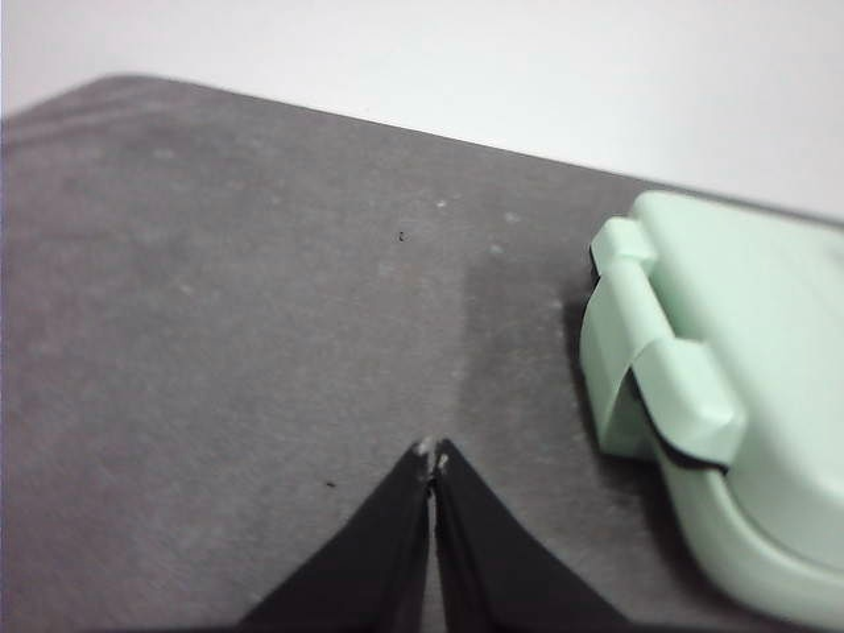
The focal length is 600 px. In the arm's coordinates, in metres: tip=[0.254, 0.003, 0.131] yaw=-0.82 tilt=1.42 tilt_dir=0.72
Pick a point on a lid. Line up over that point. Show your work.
Lid: pixel (716, 302)
Where the gripper would land: below the picture
Offset right in the picture ≈ 0.135 m
Offset up in the picture ≈ 0.138 m
Picture right, in the arm's axes = (cos(yaw), sin(yaw)) = (cos(-0.82), sin(-0.82)) = (0.682, -0.731)
Picture up, in the arm's axes = (-sin(yaw), cos(yaw)) = (0.731, 0.682)
Move = offset right × picture right + offset up × picture up = 0.135 × (0.682, -0.731) + 0.138 × (0.731, 0.682) = (0.193, -0.005) m
Target = tip + move = (0.254, 0.003) + (0.193, -0.005) = (0.447, -0.002) m
Length of the move = √(0.193² + (-0.005)²) = 0.193 m
Lined up before the move (within 0.02 m)? 0.193 ≥ 0.02, so no
